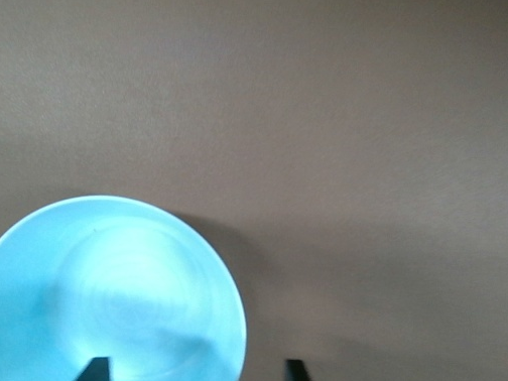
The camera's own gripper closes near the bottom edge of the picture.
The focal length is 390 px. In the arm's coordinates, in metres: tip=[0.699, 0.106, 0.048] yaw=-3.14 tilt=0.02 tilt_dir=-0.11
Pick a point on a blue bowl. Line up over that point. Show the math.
Blue bowl: at (108, 324)
Spot straight below the gripper: (206, 341)
Offset right in the picture ≈ -0.053 m
Offset up in the picture ≈ 0.006 m
Picture right, in the arm's axes = (cos(yaw), sin(yaw)) = (cos(-3.14), sin(-3.14)) = (-1.000, -0.002)
Picture up, in the arm's axes = (-sin(yaw), cos(yaw)) = (0.002, -1.000)
Move = offset right × picture right + offset up × picture up = -0.053 × (-1.000, -0.002) + 0.006 × (0.002, -1.000) = (0.053, -0.006) m
New position = tip + move = (0.699, 0.106) + (0.053, -0.006) = (0.752, 0.100) m
Distance to move = √(0.053² + (-0.006)²) = 0.053 m
Lined up before moving (within 0.02 m)? 0.053 ≥ 0.02, so no
